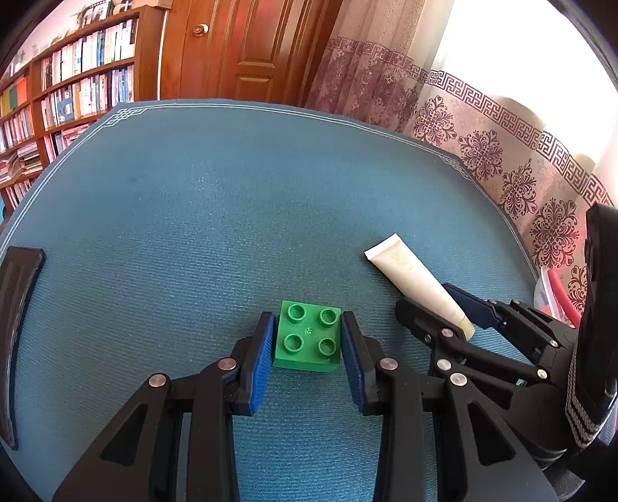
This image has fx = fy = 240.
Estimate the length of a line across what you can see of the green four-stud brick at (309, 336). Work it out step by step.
Real size: about 3.3 cm
Endpoints: (305, 370), (313, 304)
Size in pixels = sqrt((313 - 305)^2 + (370 - 304)^2) = 66 px
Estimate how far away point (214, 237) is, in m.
0.156
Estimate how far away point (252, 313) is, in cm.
13.0
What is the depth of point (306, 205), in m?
0.198
